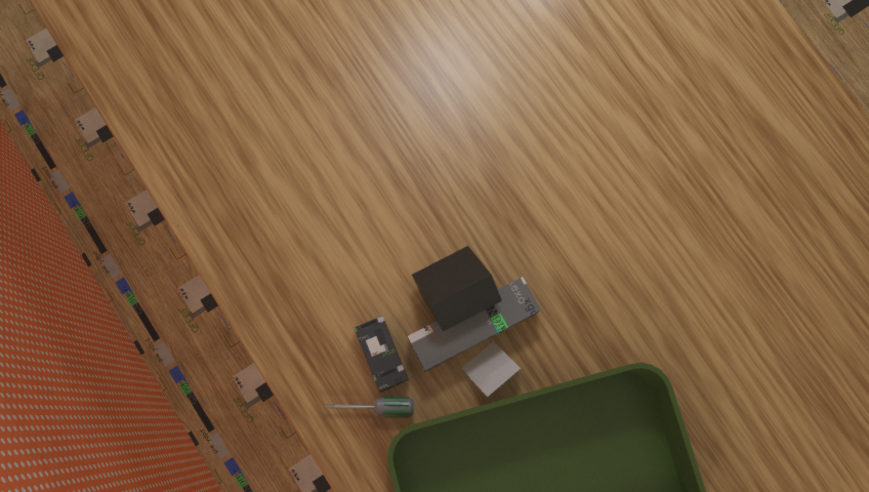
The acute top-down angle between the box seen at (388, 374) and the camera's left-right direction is 67°.
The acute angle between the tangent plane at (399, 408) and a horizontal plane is 8°.
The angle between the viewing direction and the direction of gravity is 11°.
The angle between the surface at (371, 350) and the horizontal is 0°.
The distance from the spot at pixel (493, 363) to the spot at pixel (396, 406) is 11.5cm.
